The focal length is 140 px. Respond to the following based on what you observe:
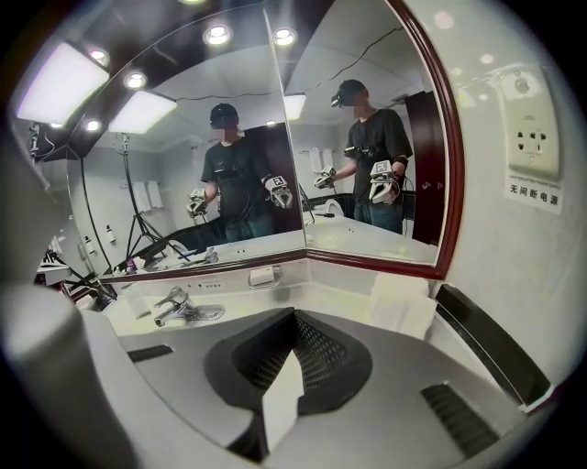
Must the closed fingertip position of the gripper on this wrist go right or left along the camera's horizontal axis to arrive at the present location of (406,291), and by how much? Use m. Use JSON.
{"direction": "right", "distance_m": 0.235}

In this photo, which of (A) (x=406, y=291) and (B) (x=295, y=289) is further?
(B) (x=295, y=289)

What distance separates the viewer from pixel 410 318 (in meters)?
0.197

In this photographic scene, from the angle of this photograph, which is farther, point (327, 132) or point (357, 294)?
point (327, 132)

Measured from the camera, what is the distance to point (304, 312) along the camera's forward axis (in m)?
0.098

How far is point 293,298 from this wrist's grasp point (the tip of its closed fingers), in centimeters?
34.5

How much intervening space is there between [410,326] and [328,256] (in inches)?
10.32

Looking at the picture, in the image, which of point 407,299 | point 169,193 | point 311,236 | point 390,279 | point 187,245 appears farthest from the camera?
point 187,245

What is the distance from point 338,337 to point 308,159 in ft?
7.673

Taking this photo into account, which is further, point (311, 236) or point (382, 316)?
point (311, 236)

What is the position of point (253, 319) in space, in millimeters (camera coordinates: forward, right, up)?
(81, -27, -54)

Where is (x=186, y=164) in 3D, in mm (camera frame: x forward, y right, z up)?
(1454, -1460, 982)

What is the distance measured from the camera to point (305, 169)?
2.054m

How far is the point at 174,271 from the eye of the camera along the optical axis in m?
0.429

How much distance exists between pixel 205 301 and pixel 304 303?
1.217 ft

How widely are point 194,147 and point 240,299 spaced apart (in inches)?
82.20

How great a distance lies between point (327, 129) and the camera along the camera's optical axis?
1.891 metres

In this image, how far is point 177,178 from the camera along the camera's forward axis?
1.481 metres

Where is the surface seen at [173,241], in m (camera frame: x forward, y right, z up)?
(1.427, -1.539, -0.053)

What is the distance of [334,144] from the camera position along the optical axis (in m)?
1.994

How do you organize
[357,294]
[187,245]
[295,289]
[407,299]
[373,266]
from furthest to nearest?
1. [187,245]
2. [295,289]
3. [357,294]
4. [373,266]
5. [407,299]

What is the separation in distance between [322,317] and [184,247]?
6.842 ft

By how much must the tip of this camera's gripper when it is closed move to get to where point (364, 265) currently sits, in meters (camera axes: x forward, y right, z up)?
(0.227, 0.187, -0.020)

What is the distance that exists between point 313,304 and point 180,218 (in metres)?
2.192

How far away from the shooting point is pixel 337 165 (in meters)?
2.126

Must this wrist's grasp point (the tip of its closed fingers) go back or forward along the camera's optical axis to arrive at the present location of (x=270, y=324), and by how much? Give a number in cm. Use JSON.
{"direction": "back", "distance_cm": 2.8}

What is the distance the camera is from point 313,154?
199.3 cm
